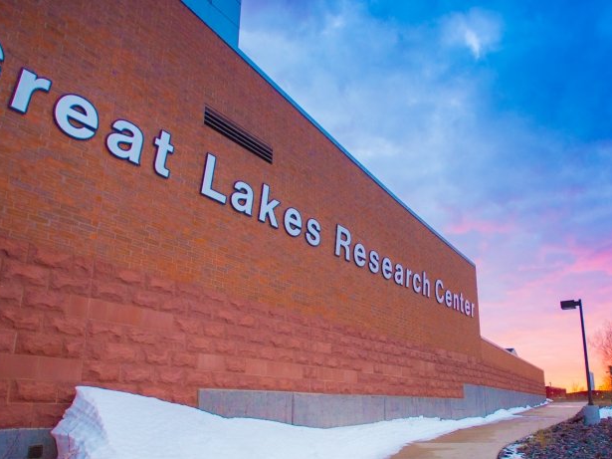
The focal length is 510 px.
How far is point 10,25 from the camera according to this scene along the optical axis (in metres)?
7.45

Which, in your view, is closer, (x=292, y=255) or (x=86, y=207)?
(x=86, y=207)

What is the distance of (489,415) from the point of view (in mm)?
22503

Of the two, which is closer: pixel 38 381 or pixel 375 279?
pixel 38 381

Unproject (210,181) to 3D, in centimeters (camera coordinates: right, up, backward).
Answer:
(-172, 88, -991)

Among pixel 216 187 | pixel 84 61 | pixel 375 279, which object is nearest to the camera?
pixel 84 61

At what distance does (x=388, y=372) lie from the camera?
15.1m

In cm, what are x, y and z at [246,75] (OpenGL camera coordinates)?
(-125, 336, -1157)

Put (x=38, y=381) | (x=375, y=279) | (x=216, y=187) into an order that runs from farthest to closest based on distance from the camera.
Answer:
1. (x=375, y=279)
2. (x=216, y=187)
3. (x=38, y=381)

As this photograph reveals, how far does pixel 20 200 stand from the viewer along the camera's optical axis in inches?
284

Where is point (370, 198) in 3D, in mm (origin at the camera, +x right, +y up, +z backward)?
(2094, 983, -16312)

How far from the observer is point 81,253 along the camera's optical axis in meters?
7.70

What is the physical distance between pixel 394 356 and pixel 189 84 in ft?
32.7

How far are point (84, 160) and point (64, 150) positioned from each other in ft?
0.95

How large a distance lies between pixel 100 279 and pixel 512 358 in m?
29.9

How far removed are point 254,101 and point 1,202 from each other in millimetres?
5845

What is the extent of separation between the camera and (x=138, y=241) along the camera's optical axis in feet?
27.9

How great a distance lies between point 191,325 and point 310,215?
4737 millimetres

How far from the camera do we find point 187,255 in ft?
30.3

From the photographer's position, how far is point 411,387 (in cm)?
1623

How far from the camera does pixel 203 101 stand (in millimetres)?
10237

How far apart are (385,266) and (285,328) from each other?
6.20 meters

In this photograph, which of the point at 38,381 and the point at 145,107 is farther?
the point at 145,107
